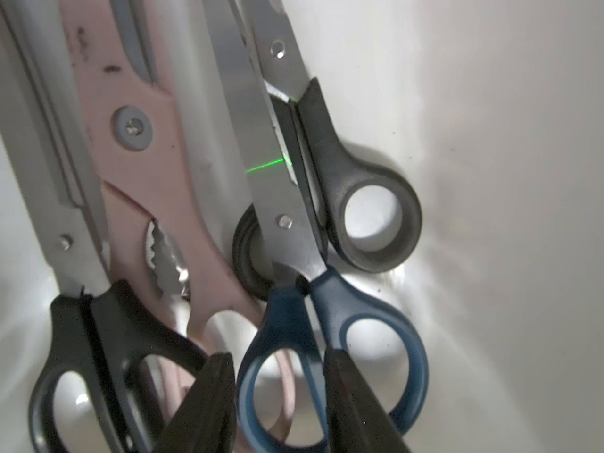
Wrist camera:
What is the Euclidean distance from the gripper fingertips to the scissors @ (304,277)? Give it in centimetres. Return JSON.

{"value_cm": 2.5}

